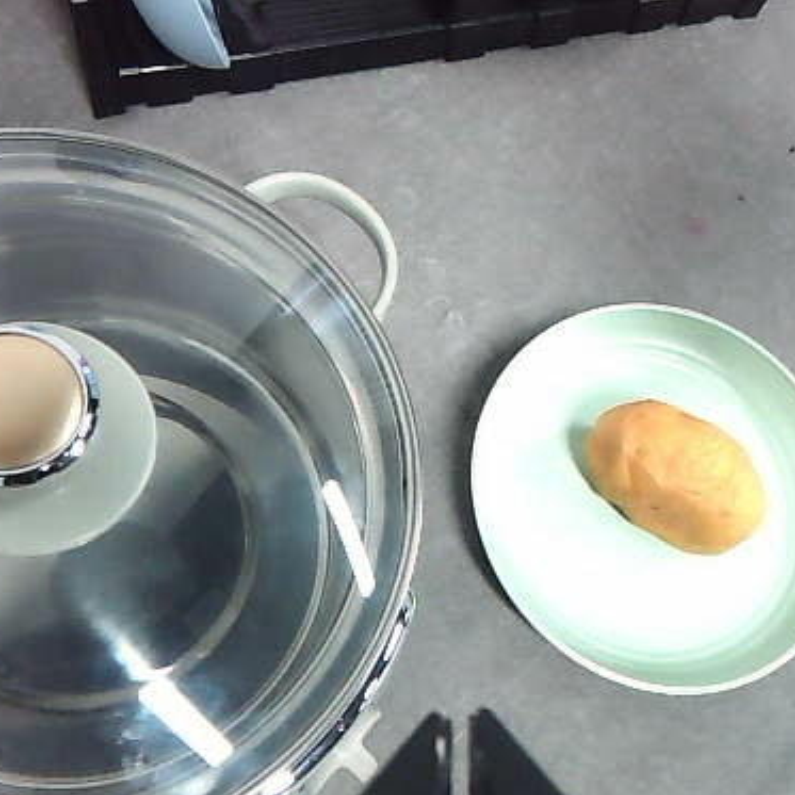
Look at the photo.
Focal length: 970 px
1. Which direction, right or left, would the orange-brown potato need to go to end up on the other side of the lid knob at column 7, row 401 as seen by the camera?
left
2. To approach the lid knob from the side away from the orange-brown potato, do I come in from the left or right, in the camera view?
left
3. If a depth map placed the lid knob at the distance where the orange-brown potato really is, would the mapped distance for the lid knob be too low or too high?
too high
